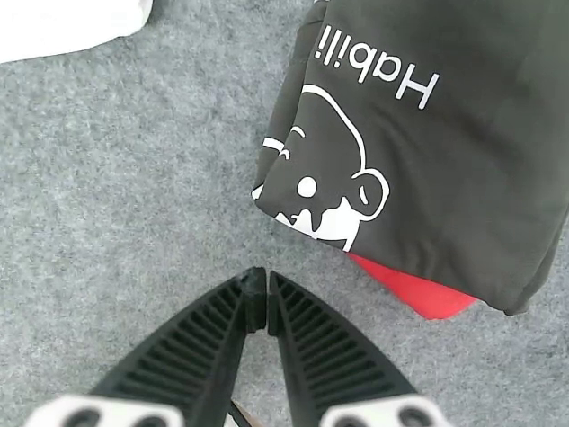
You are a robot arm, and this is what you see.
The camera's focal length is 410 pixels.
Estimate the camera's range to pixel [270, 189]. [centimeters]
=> 21.7 cm
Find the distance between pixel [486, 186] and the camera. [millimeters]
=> 209 mm
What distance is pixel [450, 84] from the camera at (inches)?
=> 8.2 in
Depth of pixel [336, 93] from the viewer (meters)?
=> 0.214 m
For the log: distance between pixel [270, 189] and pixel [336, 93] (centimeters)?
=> 6.2 cm
